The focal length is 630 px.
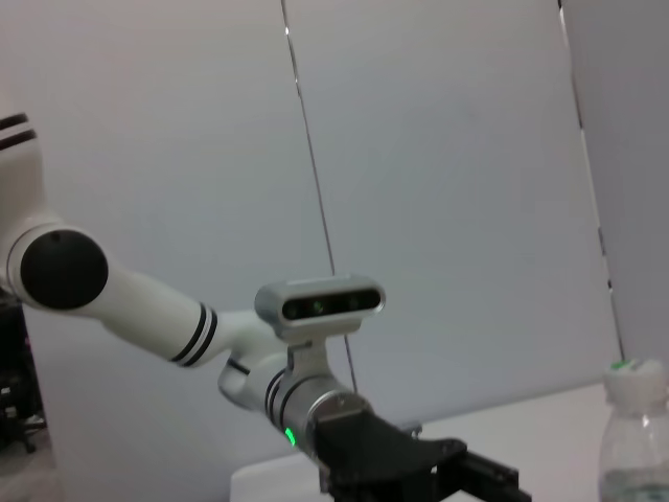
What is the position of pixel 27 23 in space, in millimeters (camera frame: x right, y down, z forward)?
(-384, -280, 781)

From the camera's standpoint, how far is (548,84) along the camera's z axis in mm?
929

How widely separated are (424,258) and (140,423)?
442mm

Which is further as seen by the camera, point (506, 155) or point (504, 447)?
point (506, 155)

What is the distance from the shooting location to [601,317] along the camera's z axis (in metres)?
0.963

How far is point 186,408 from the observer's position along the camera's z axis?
84.0cm

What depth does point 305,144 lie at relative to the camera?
85.6cm

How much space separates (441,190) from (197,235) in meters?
0.347

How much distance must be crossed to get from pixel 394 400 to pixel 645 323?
37.4 cm

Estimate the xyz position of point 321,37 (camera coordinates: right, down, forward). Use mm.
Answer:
(-27, -290, 857)

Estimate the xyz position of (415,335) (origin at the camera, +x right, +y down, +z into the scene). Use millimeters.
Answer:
(106, 119, 909)

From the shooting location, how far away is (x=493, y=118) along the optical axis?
0.916m

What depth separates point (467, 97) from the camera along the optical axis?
906 millimetres

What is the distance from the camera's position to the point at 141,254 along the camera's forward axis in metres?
0.819

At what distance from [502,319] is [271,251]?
1.165ft

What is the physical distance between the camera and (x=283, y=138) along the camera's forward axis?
0.850 m

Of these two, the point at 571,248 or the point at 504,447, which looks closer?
the point at 504,447

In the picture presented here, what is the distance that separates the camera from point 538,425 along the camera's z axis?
0.816 metres

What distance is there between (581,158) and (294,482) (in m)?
0.613

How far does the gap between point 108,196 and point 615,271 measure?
72.3 cm
